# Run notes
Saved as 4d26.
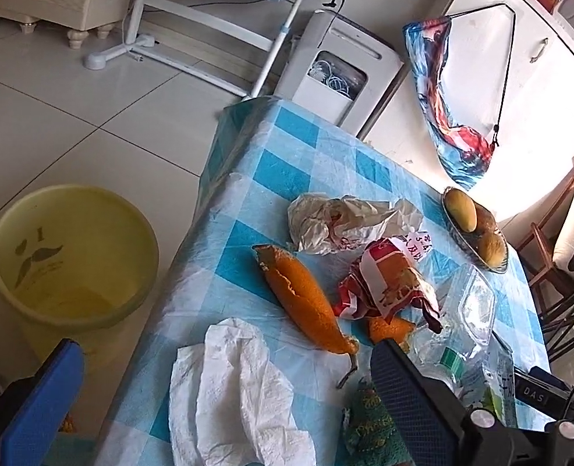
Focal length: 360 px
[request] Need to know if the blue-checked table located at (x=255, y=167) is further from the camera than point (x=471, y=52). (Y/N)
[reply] N
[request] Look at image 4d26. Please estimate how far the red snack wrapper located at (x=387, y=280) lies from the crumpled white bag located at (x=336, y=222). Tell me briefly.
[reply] Just about 0.061 meters.
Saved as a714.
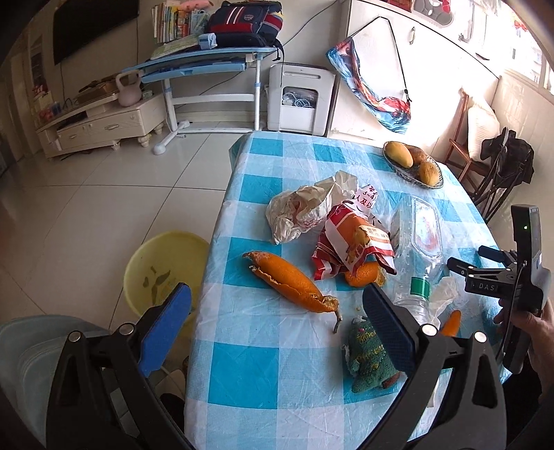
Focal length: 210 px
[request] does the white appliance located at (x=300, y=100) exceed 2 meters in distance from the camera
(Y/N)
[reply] N
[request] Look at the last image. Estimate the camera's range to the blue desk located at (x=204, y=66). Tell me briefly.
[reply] Looks like 0.737 meters.
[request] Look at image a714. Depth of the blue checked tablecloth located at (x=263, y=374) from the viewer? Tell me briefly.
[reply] Depth: 0.144 meters.
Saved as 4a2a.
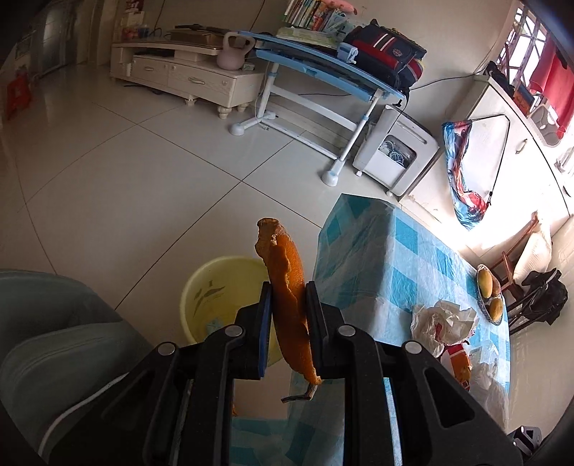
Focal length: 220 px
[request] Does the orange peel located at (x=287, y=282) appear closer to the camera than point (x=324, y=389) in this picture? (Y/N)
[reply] Y
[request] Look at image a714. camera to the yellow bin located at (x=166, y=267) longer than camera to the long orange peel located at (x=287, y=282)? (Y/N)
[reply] Y
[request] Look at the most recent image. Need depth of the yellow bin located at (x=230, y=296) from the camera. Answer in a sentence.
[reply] The camera is 0.538 meters from the yellow bin located at (x=230, y=296).
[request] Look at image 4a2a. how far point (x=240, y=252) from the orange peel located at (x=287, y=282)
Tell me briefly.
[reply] ~0.629 meters
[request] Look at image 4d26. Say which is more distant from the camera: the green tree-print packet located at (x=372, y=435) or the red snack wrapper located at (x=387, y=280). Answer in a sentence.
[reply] The red snack wrapper sits farther back.
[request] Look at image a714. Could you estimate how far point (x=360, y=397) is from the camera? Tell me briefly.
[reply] Approximately 0.128 meters.
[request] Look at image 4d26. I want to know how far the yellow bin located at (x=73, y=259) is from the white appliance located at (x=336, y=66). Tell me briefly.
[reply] 1.105 meters
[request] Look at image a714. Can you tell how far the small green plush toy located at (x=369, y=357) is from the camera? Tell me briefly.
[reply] Depth: 0.133 meters.
